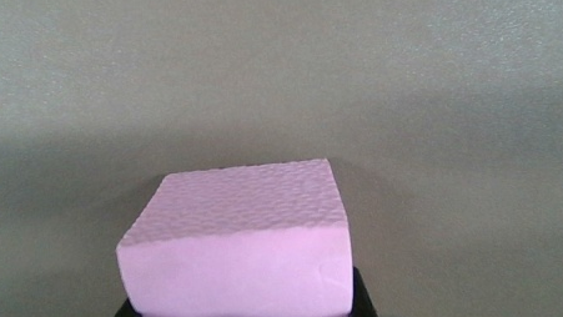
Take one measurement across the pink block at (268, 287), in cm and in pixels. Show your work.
Physical size ≈ 5.6 cm
Edge pixels: (131, 300), (351, 280)
Size in pixels = √((351 − 131)² + (300 − 280)²) = 221 px
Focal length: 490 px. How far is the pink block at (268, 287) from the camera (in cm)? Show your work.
Depth = focal length × physical size ÷ size in pixels = 490 × 5.6 ÷ 221 = 12.4 cm
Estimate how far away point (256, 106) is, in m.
0.186
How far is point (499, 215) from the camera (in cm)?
18.6
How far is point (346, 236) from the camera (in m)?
0.120
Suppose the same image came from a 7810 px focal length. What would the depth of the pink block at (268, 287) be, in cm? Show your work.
Depth = focal length × physical size ÷ size in pixels = 7810 × 5.6 ÷ 221 = 197.9 cm
